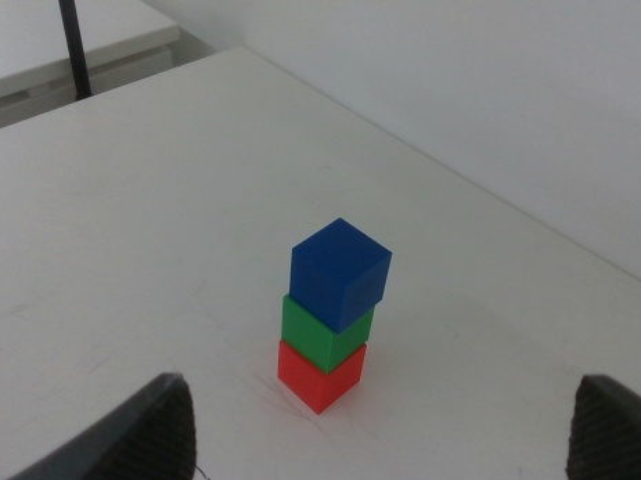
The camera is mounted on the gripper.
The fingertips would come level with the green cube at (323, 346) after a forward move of 12.1 inches.
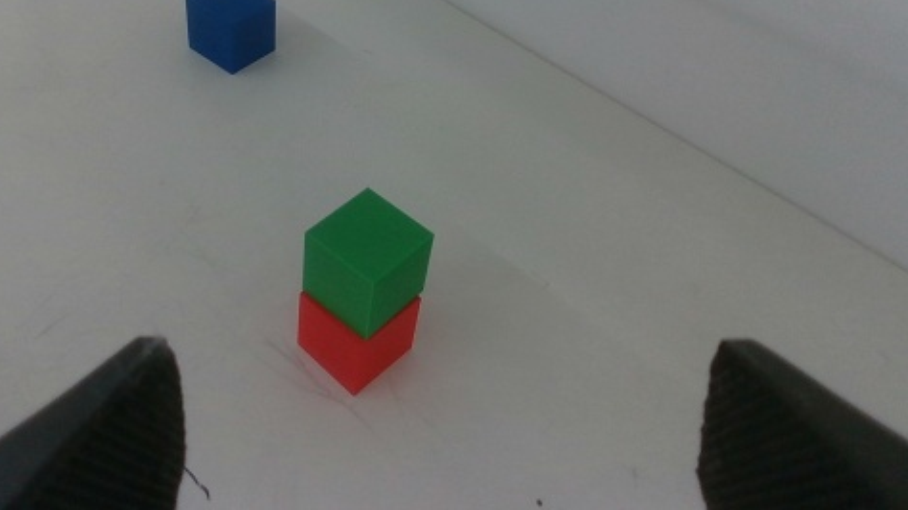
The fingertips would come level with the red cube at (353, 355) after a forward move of 12.8 inches.
